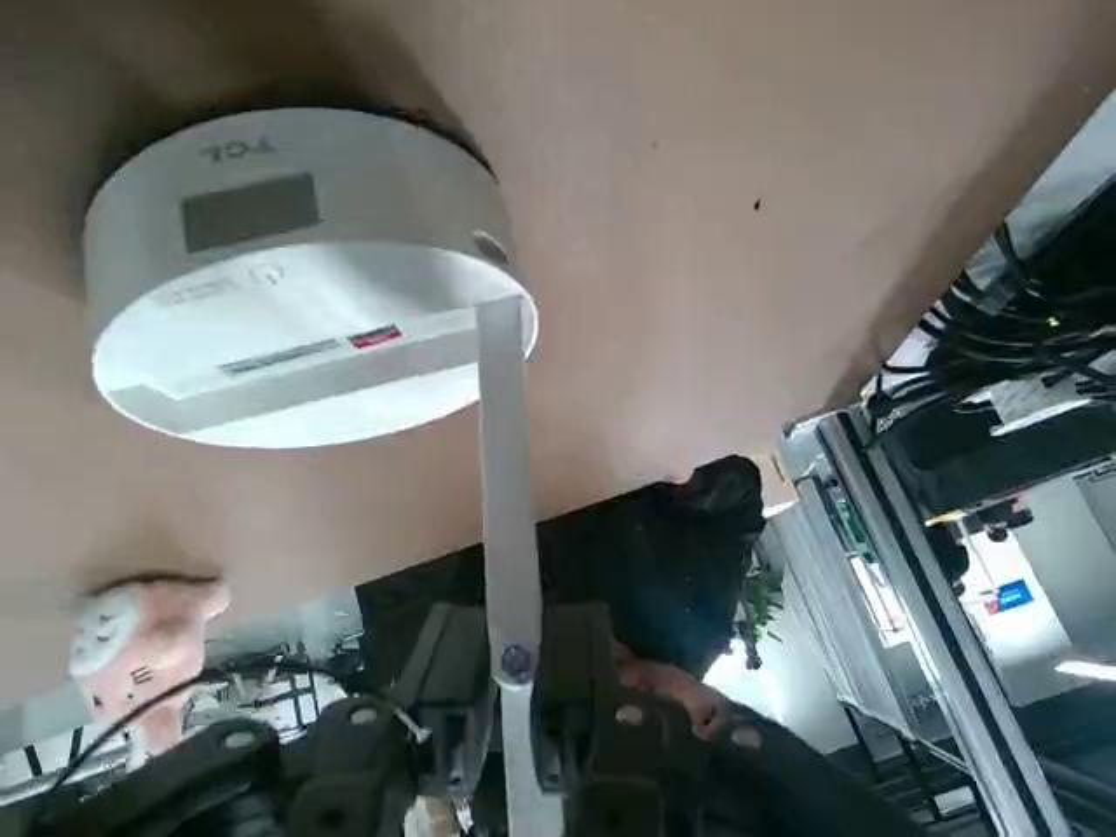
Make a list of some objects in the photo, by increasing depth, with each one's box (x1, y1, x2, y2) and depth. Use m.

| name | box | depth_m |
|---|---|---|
| white round TCL device | [84, 108, 537, 448] | 0.140 |
| black cable bundle | [865, 185, 1116, 434] | 0.403 |
| blue sign | [987, 579, 1034, 614] | 4.949 |

